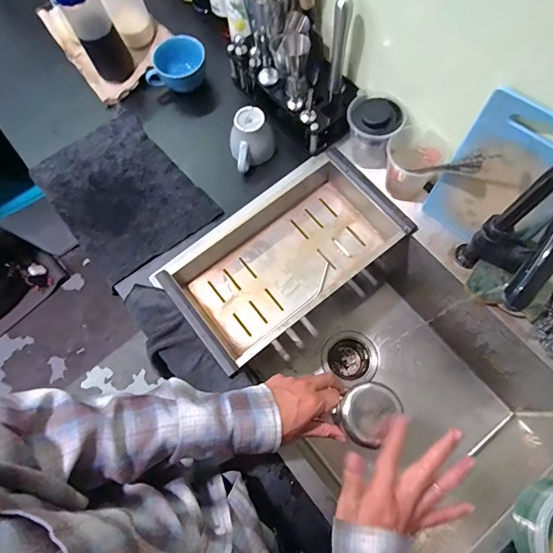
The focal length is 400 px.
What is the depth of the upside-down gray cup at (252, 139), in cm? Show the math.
Opposite edges: (247, 105), (247, 172)
Real size ≈ 11.5 cm
Apparent size = 172 − 105 = 67 px
Distance = focal length × real size ÷ apparent size = 400 × 11.5 ÷ 67 = 68.7 cm
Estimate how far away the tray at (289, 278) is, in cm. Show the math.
Opposite edges: (198, 336), (386, 196)
Real size ≈ 40.0 cm
Apparent size = √((386 − 198)² + (336 − 196)²) = 234 px
Distance = focal length × real size ÷ apparent size = 400 × 40.0 ÷ 234 = 68.4 cm
